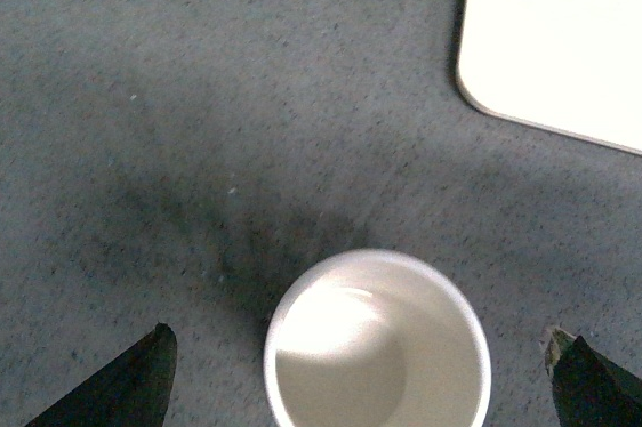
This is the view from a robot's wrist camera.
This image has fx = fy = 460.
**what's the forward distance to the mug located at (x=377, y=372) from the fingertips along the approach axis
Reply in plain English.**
Along where the gripper points, the separation between its tips and the mug located at (x=377, y=372) is 10.5 centimeters.

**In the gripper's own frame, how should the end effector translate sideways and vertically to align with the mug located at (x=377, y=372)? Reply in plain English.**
The alignment correction needed for the mug located at (x=377, y=372) in the end effector's frame is 2.5 centimeters to the right and 11.6 centimeters down.

